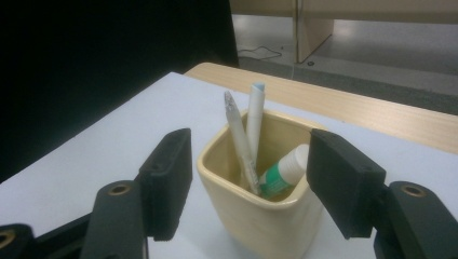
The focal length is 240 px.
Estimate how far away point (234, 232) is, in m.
0.218
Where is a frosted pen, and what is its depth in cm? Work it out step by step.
Pixel: (256, 95)
Opposite edges: (250, 150), (259, 82)
Span in pixels = √((259 - 250)² + (150 - 82)²) = 69 px
Physical span ≈ 5.8 cm
Depth = focal length × physical span / span in pixels = 240 × 5.8 / 69 = 20.2 cm
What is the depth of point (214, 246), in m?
0.239
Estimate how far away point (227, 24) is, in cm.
130.0
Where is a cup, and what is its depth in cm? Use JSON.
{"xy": [272, 225], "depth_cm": 15.1}
